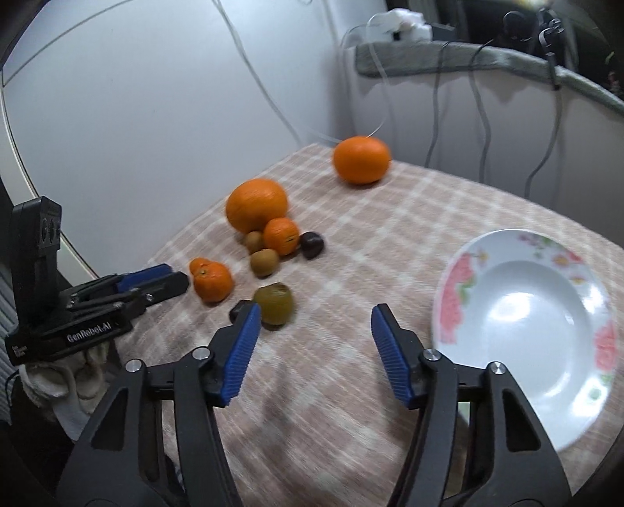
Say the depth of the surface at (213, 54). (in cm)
25.6
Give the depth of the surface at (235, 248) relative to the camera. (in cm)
26.8
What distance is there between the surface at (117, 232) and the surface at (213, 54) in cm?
30.3
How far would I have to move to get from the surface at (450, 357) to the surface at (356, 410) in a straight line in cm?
6.7
